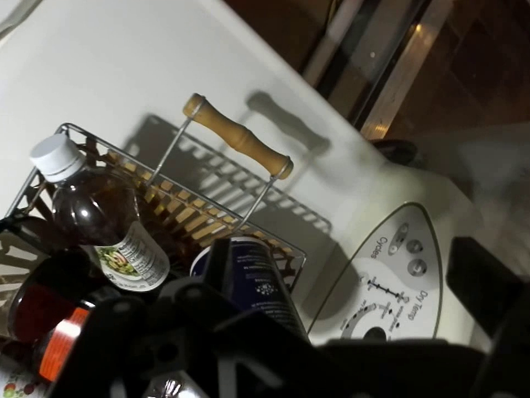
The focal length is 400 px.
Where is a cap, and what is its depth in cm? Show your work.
Location: (56, 156)
Edges: (43, 139), (71, 175)
Size in the image = sqrt((71 - 43)^2 + (175 - 139)^2) = 46 px
True size: about 3.4 cm
Depth = focal length * true size / size in the image = 400 * 3.4 / 46 = 29.6 cm
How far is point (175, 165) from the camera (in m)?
0.454
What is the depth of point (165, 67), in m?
0.443
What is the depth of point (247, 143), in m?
0.347
